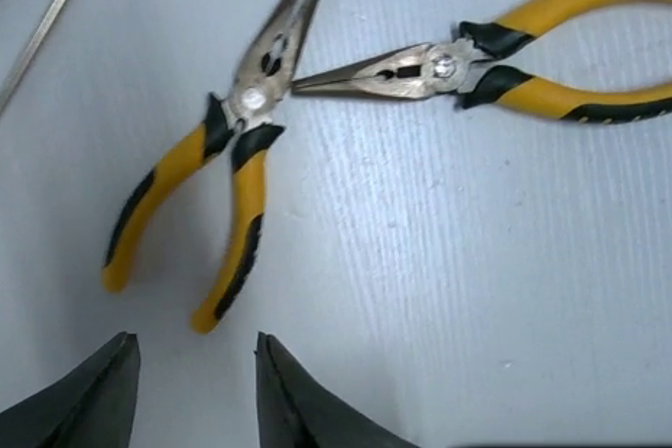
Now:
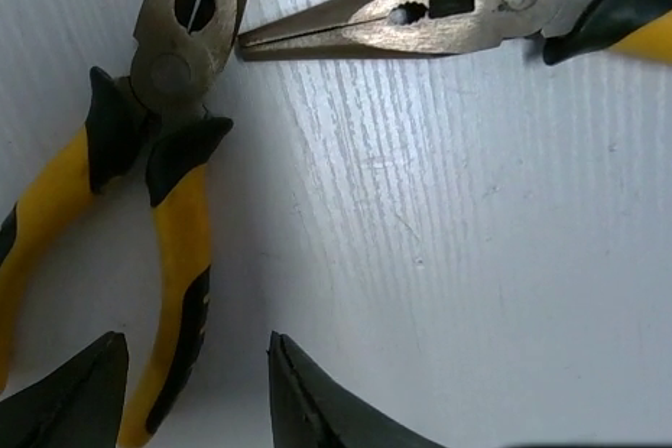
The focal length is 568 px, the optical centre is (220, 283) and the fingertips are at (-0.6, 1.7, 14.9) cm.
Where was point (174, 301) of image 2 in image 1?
[240, 229]
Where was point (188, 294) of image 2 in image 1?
[249, 226]
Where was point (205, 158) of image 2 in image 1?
[267, 146]
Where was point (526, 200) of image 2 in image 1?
[457, 191]
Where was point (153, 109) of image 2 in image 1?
[241, 116]
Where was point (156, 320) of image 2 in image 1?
[228, 240]
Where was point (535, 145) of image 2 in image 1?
[461, 158]
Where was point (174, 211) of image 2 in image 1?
[246, 175]
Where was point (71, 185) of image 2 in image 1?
[192, 154]
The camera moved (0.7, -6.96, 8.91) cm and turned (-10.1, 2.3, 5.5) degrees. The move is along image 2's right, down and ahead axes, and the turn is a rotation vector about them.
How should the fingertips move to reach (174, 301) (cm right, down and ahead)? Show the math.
Same point in image 1: (240, 229)
Lens distortion: small
Corrected for the turn = (240, 229) rotated by (10.1, -2.3, -5.5) degrees = (207, 125)
Shift in y = 125 - 301 = -176 px
Pixels from centre = 125 - 283 = -158 px
Depth = (focal length · move down - pixels from centre · move ahead) / shift = (568 · (-6.96) - (-158) · 8.91) / (-176) = (-3953.28 - (-1407.78)) / (-176) = -2545.5 / (-176) = 14.5 cm
Right of the camera = (x - centre x) · depth / focal length = (174 - 220) · 14.5 / 568 = -1.2 cm
Down from the camera = (y - centre y) · depth / focal length = (301 - 283) · 14.5 / 568 = 0.5 cm
From the fingertips = (right, down, depth) - fingertips = (-1.2, 0.5, 14.5) - (-0.6, 1.7, 14.9) = (-0.6, -1.2, -0.4) cm
Between the fingers? maybe
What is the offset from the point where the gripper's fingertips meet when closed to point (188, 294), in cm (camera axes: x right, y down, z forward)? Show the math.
Same point in image 1: (249, 226)
Lens distortion: small
Corrected for the turn = (249, 226) rotated by (10.1, -2.3, -5.5) degrees = (216, 121)
Shift in y = 121 - 294 = -173 px
Pixels from centre = 121 - 283 = -162 px
Depth = (focal length · move down - pixels from centre · move ahead) / shift = (568 · (-6.96) - (-162) · 8.91) / (-173) = (-3953.28 - (-1443.42)) / (-173) = -2509.86 / (-173) = 14.5 cm
Right of the camera = (x - centre x) · depth / focal length = (188 - 220) · 14.5 / 568 = -0.8 cm
Down from the camera = (y - centre y) · depth / focal length = (294 - 283) · 14.5 / 568 = 0.3 cm
From the fingertips = (right, down, depth) - fingertips = (-0.8, 0.3, 14.5) - (-0.6, 1.7, 14.9) = (-0.2, -1.4, -0.4) cm
Between the fingers? maybe
